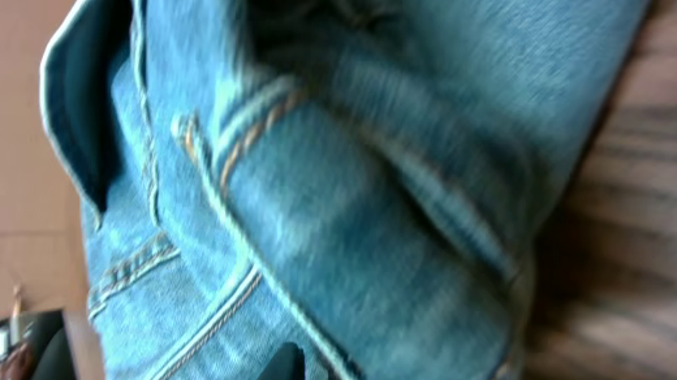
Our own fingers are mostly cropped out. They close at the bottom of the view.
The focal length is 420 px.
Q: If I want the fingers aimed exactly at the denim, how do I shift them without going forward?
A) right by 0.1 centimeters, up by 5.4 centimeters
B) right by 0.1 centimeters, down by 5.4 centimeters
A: A
